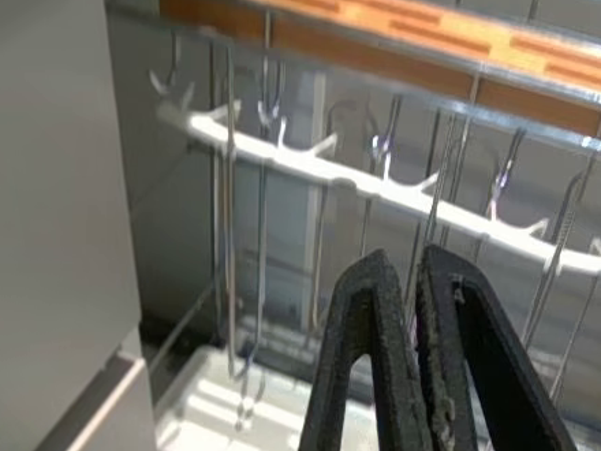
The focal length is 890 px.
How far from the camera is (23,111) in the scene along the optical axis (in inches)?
13.93

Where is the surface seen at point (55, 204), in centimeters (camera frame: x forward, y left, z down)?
(39.3, 10.6, -0.8)

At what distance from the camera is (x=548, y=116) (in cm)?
49.6

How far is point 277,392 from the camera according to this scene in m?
0.811

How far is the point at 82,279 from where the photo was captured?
432mm

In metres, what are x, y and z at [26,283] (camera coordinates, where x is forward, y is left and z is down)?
(0.387, 0.117, 0.026)

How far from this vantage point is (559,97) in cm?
48.3

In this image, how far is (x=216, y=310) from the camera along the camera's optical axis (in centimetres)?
83.6

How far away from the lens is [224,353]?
0.843 meters

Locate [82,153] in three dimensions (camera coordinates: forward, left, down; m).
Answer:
(0.402, 0.096, -0.030)

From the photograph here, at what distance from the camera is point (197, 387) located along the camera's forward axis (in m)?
0.810

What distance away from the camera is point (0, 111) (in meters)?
0.339
